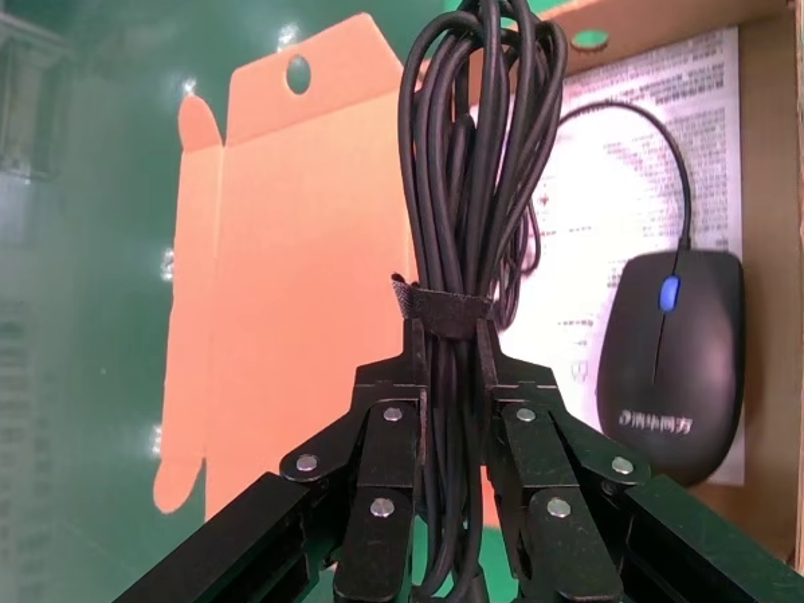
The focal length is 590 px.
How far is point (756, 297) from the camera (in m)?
0.245
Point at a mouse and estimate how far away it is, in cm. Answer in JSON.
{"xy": [671, 364], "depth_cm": 25.5}
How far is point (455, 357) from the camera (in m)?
0.157
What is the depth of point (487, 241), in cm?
15.4
